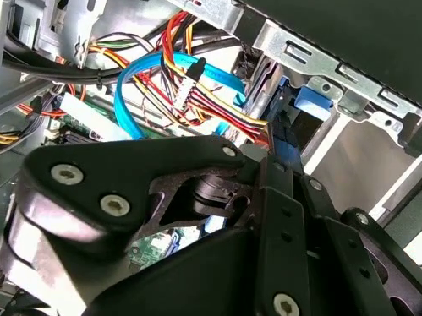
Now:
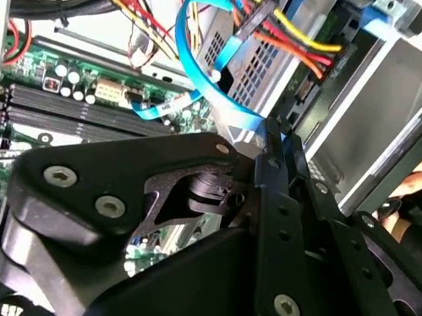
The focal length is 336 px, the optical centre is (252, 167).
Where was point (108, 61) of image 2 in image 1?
[144, 120]
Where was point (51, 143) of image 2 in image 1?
hidden
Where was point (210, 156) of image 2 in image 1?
on the gripper
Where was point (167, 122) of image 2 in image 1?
hidden
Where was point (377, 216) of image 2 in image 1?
out of view
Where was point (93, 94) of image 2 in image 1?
hidden
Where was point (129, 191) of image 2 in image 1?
on the gripper
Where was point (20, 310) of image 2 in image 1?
out of view
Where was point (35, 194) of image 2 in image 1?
on the gripper
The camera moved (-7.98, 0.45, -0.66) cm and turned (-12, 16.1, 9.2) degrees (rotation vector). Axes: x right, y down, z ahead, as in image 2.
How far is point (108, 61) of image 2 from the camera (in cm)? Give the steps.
Match in image 1: (144, 120)
Lens distortion: small
With the camera's turn undone = (144, 120) rotated by (12, -16.1, -9.2) degrees = (2, 62)
Shift in x = 2 - 108 = -106 px
Pixels from centre = 2 - 252 = -250 px
Depth = (focal length * move right - pixels from centre * move ahead) / shift = (336 * (-7.98) - (-250) * (-0.66)) / (-106) = (-2681.28 - 165) / (-106) = -2846.28 / (-106) = 26.9 cm
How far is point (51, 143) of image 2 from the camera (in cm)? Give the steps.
Match in image 1: hidden, so can't triangulate
Depth by eye ≈ 29.8 cm
